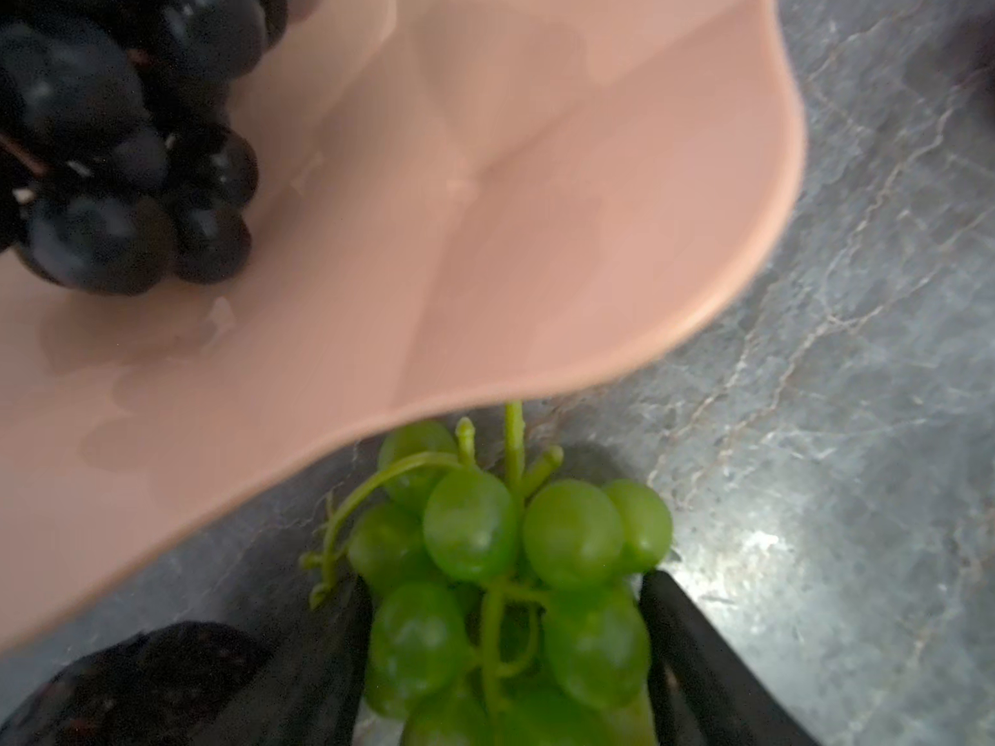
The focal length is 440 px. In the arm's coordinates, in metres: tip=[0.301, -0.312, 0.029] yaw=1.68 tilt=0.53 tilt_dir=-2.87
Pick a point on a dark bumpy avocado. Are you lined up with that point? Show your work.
Dark bumpy avocado: pixel (137, 682)
Going straight down, the gripper lands at: (489, 606)
Gap right in the image: about -0.061 m
Gap up in the image: about -0.004 m
Image right, in the arm's axes = (cos(yaw), sin(yaw)) = (cos(1.68), sin(1.68)) = (-0.109, 0.994)
Image up, in the arm's axes = (-sin(yaw), cos(yaw)) = (-0.994, -0.109)
Move = gap right * image right + gap up * image up = -0.061 * (-0.109, 0.994) + (-0.004) * (-0.994, -0.109) = (0.011, -0.060) m
Target = tip + move = (0.301, -0.312) + (0.011, -0.060) = (0.312, -0.372) m
Distance to move = sqrt(0.011^2 + (-0.060)^2) = 0.061 m
Lined up (within 0.02 m)? 0.061 >= 0.02, so no
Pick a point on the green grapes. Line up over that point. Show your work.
Green grapes: pixel (471, 529)
Going straight down, the gripper lands at: (489, 606)
Gap right in the image: about -0.002 m
Gap up in the image: about 0.020 m
Image right, in the arm's axes = (cos(yaw), sin(yaw)) = (cos(1.68), sin(1.68)) = (-0.109, 0.994)
Image up, in the arm's axes = (-sin(yaw), cos(yaw)) = (-0.994, -0.109)
Move = gap right * image right + gap up * image up = -0.002 * (-0.109, 0.994) + 0.020 * (-0.994, -0.109) = (-0.020, -0.004) m
Target = tip + move = (0.301, -0.312) + (-0.020, -0.004) = (0.281, -0.316) m
Distance to move = sqrt((-0.020)^2 + (-0.004)^2) = 0.02040 m
Lined up before moving (within 0.02 m)? 0.02040 >= 0.02, so no
